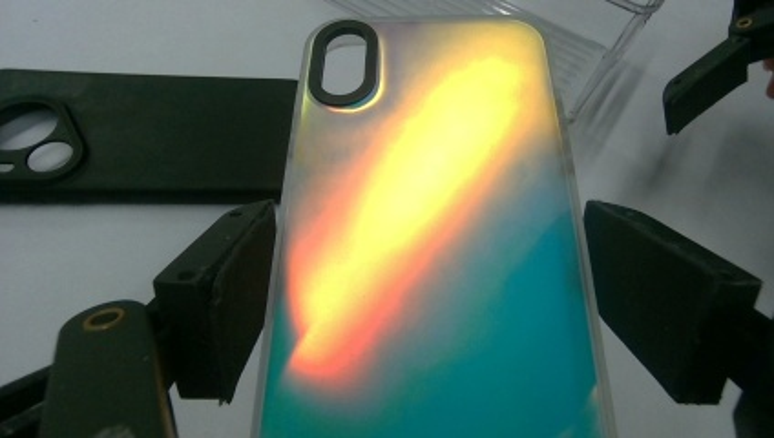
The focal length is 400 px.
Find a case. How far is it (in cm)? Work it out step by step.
Location: (429, 247)
Opposite edges: (283, 228), (581, 228)
Size in the image = 581 - 283 = 298 px
True size ≈ 6.1 cm
Distance = focal length * true size / size in the image = 400 * 6.1 / 298 = 8.2 cm
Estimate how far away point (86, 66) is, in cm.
21.8
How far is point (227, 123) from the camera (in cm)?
19.5
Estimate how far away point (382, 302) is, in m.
0.076
